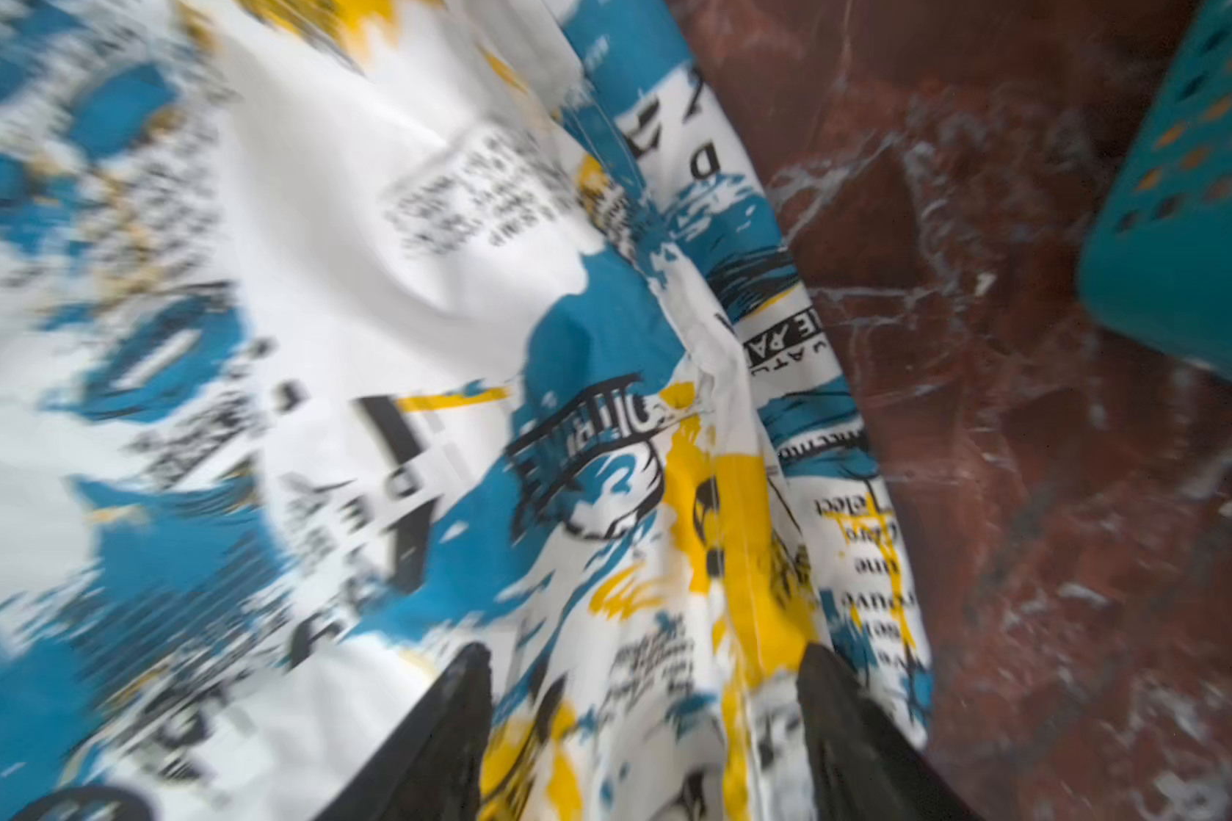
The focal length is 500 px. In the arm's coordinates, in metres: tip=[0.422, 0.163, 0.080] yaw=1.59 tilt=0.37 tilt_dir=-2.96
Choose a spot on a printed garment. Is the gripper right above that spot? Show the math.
Printed garment: at (356, 418)
Going straight down, the gripper lands at: (643, 566)
Error right in the picture ≈ -0.067 m
Error up in the picture ≈ 0.039 m
Picture right, in the arm's axes = (cos(yaw), sin(yaw)) = (cos(1.59), sin(1.59)) = (-0.019, 1.000)
Picture up, in the arm's axes = (-sin(yaw), cos(yaw)) = (-1.000, -0.019)
Move = error right × picture right + error up × picture up = -0.067 × (-0.019, 1.000) + 0.039 × (-1.000, -0.019) = (-0.038, -0.068) m
Target = tip + move = (0.422, 0.163) + (-0.038, -0.068) = (0.384, 0.095) m
Length of the move = √((-0.038)² + (-0.068)²) = 0.078 m
Lined up (within 0.02 m)? 0.078 ≥ 0.02, so no
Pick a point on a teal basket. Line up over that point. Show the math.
Teal basket: at (1222, 256)
Going straight down, the gripper lands at: (643, 566)
Error right in the picture ≈ 0.110 m
Error up in the picture ≈ 0.072 m
Picture right, in the arm's axes = (cos(yaw), sin(yaw)) = (cos(1.59), sin(1.59)) = (-0.019, 1.000)
Picture up, in the arm's axes = (-sin(yaw), cos(yaw)) = (-1.000, -0.019)
Move = error right × picture right + error up × picture up = 0.110 × (-0.019, 1.000) + 0.072 × (-1.000, -0.019) = (-0.074, 0.109) m
Target = tip + move = (0.422, 0.163) + (-0.074, 0.109) = (0.348, 0.272) m
Length of the move = √((-0.074)² + 0.109²) = 0.132 m
Already lined up (within 0.02 m)? 0.132 ≥ 0.02, so no
